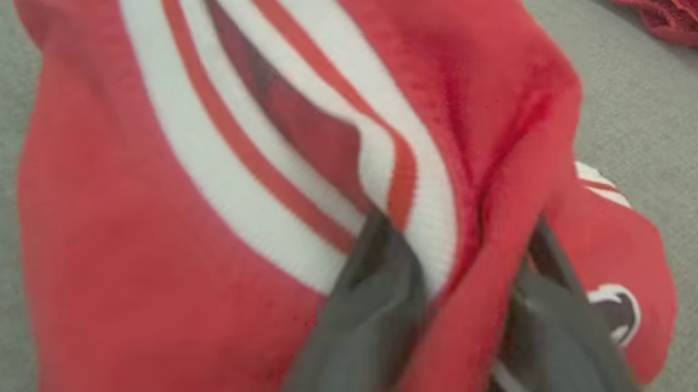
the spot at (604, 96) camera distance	29.6 cm
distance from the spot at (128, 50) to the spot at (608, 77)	26.8 cm
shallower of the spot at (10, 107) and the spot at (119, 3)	the spot at (119, 3)
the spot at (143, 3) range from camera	13.3 cm
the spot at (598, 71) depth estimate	31.8 cm
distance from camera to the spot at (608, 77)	31.5 cm
